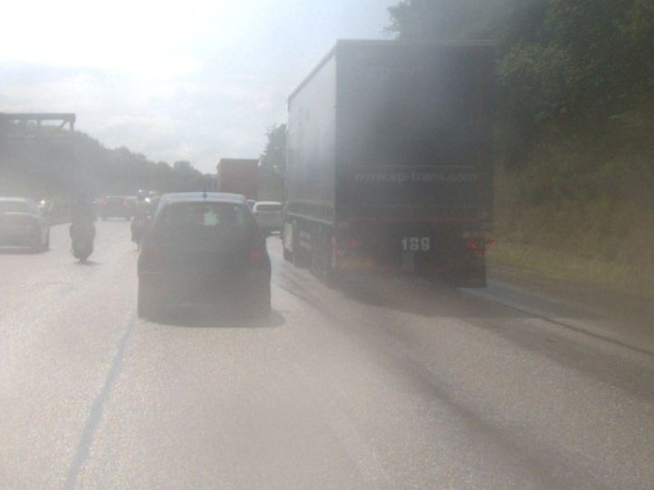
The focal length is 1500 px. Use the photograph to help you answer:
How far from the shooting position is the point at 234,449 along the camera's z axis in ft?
29.9

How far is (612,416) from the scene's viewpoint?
11145mm

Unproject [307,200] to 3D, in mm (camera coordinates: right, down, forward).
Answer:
(-422, -881, 31317)

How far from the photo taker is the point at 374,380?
13021 mm

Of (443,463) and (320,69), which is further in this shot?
(320,69)

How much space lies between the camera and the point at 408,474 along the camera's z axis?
28.0ft

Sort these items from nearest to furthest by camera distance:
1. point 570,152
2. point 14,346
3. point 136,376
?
point 136,376 → point 14,346 → point 570,152

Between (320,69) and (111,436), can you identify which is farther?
(320,69)

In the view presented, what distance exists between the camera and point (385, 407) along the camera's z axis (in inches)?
455

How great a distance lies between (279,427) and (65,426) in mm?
1478

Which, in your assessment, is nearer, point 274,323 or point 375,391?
point 375,391

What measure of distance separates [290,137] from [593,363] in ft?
77.1

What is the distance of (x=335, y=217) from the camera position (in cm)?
2391

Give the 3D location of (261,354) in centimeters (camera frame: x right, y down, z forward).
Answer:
(-66, 105, 1509)

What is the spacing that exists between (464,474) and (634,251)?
30.3 m

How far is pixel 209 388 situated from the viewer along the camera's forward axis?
1227cm

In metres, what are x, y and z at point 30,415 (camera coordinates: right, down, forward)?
(-2.11, 1.16, 10.61)

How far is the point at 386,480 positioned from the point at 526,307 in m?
14.3

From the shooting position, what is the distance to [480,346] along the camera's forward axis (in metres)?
16.3

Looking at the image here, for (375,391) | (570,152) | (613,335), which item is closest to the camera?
(375,391)

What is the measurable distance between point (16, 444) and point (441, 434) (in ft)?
9.19

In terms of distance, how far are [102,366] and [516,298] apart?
39.3 feet

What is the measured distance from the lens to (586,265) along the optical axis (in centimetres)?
3577
